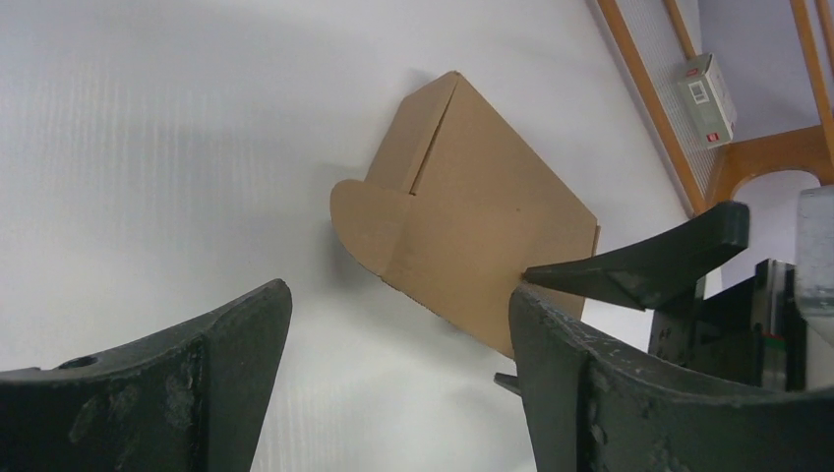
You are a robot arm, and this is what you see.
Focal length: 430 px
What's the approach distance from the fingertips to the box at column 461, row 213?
Roughly 0.084 m.
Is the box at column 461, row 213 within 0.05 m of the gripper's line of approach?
No.
